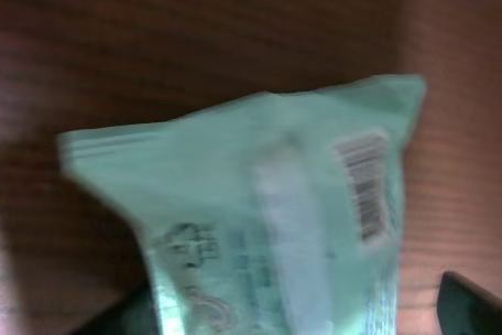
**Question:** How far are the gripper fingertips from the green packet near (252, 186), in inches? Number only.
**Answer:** 1.4

